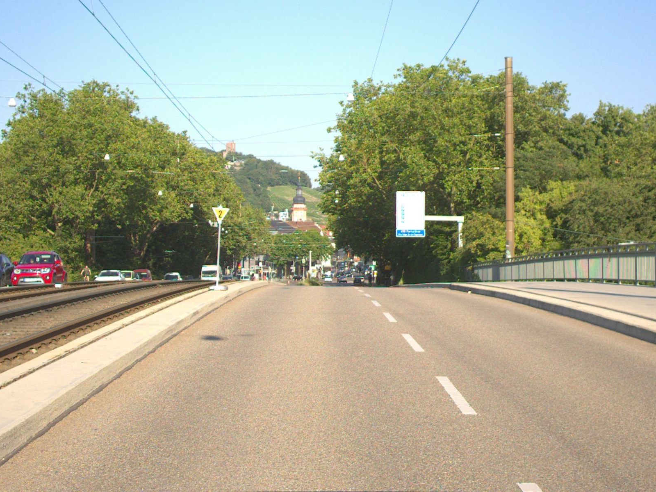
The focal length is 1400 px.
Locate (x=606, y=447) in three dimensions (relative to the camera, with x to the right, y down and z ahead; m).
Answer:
(1.95, 1.40, 9.82)

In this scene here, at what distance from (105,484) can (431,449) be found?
2.47 metres

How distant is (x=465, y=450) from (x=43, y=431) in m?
2.97

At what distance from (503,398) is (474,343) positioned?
5.78 metres

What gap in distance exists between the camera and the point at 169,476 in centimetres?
850

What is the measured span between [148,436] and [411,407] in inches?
101

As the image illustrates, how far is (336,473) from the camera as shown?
8658mm

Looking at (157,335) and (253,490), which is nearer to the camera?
(253,490)

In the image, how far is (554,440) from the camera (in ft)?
33.2

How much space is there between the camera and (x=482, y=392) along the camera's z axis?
12.9m

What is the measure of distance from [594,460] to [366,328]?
11.7 meters

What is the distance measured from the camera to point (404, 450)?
9.58m

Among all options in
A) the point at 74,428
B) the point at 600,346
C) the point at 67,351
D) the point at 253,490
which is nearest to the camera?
the point at 253,490

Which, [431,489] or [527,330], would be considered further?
[527,330]

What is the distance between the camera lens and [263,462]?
29.6ft

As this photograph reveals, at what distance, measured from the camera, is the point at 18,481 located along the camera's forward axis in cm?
832

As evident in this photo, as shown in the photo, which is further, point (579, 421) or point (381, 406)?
point (381, 406)

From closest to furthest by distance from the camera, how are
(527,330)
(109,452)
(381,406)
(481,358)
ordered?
1. (109,452)
2. (381,406)
3. (481,358)
4. (527,330)

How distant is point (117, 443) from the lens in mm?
9699

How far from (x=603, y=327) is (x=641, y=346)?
363 cm

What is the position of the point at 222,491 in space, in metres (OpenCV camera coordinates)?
(-0.60, 1.40, 8.04)

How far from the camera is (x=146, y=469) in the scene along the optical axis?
8780mm

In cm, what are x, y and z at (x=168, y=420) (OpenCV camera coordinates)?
(-123, 134, 1085)
